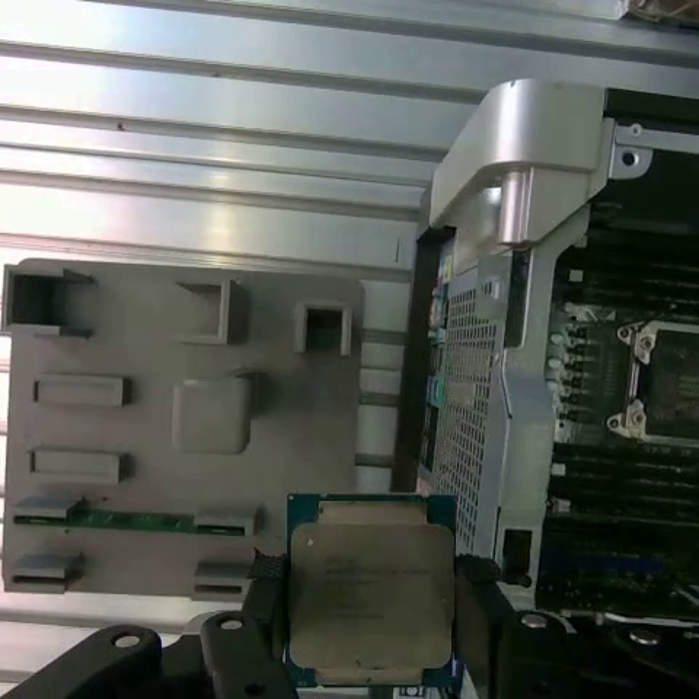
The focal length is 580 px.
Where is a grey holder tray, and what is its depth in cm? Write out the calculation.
Position in the image: (147, 351)
Opposite edges: (7, 426), (357, 438)
Size in the image = sqrt((357 - 7)**2 + (438 - 426)**2) = 350 px
Actual size ~ 21.7 cm
Depth = focal length * actual size / size in the image = 580 * 21.7 / 350 = 36.0 cm
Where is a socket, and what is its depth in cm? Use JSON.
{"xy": [686, 382], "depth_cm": 35.6}
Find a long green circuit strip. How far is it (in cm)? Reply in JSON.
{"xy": [120, 519], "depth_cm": 35.1}
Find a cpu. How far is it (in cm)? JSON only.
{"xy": [372, 597], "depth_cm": 14.9}
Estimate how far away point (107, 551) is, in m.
0.36
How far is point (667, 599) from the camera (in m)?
0.31
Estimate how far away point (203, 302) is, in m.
0.36
